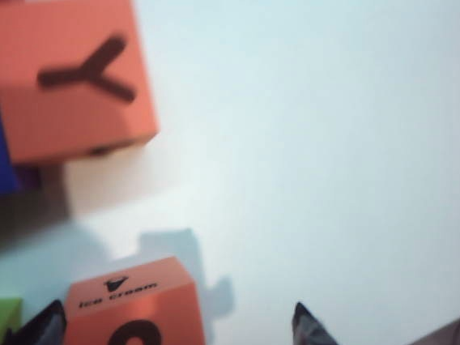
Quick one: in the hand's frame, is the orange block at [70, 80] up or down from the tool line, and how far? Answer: Up: 4.6 cm
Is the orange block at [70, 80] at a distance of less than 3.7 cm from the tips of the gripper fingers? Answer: Nope
